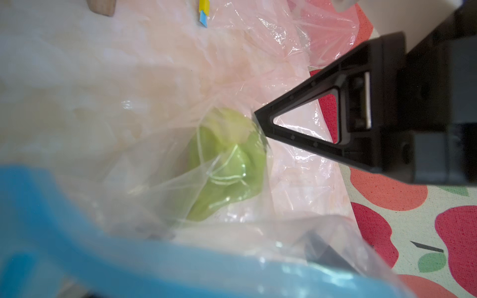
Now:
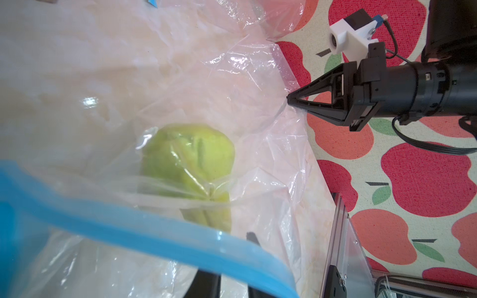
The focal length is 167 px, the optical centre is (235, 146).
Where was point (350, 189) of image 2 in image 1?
[388, 245]
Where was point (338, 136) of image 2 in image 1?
[380, 181]
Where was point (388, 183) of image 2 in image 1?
[443, 250]
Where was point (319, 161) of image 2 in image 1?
[352, 204]
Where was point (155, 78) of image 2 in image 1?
[194, 98]
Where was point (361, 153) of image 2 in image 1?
[409, 206]
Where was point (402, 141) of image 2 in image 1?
[469, 203]
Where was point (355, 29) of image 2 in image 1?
moved
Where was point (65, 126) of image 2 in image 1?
[94, 145]
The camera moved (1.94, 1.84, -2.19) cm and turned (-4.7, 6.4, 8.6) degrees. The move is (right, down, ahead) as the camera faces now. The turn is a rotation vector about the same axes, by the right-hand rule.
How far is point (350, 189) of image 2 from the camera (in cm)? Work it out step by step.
Match in image 1: (388, 245)
Lens distortion: small, but non-square pixels can throw off triangulation
Depth ≈ 48.4 cm
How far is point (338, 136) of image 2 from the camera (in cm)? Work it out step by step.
Match in image 1: (380, 181)
Lens distortion: small
With the camera's turn undone = (380, 181) rotated by (4.7, -6.4, -8.6) degrees = (351, 146)
Shift in x = 351 - 338 = 13 px
Pixels from centre = 351 - 235 = 116 px
Depth = (focal length × move right - pixels from centre × move ahead) / shift = (167 × 1.94 - 116 × (-2.19)) / 13 = (323.98 - (-254.04)) / 13 = 578.02 / 13 = 44.5 cm
